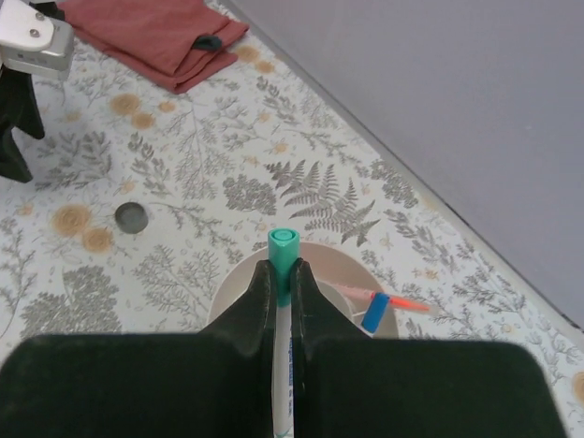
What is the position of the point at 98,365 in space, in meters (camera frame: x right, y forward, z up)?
(-0.017, 0.032, -0.013)

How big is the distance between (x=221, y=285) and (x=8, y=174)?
9.91 inches

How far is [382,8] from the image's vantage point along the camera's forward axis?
44.0 centimetres

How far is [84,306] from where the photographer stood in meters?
0.356

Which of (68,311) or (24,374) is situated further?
(68,311)

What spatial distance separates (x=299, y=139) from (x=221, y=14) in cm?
27.2

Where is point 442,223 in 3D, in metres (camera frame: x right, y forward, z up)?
(0.187, 0.457, -0.005)

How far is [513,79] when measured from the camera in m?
0.364

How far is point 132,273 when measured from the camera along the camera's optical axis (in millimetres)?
378

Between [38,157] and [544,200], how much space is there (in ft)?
1.906

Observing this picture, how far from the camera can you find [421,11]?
403 mm

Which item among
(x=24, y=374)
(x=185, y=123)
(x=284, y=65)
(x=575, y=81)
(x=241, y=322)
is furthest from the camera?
(x=284, y=65)

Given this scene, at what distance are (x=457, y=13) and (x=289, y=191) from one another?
0.258 metres

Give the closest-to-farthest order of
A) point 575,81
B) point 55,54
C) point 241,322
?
point 241,322 < point 55,54 < point 575,81

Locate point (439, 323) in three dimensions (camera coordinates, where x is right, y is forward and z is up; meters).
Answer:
(0.157, 0.391, -0.111)

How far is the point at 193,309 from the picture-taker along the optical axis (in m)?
0.368

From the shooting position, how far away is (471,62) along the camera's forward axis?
388mm

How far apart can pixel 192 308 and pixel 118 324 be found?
0.071 meters

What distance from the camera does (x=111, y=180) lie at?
0.432 m

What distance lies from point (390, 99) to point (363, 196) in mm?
140

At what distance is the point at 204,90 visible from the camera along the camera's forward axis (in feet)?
1.723

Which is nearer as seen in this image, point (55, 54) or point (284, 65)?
point (55, 54)

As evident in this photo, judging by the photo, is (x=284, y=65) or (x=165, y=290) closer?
(x=165, y=290)
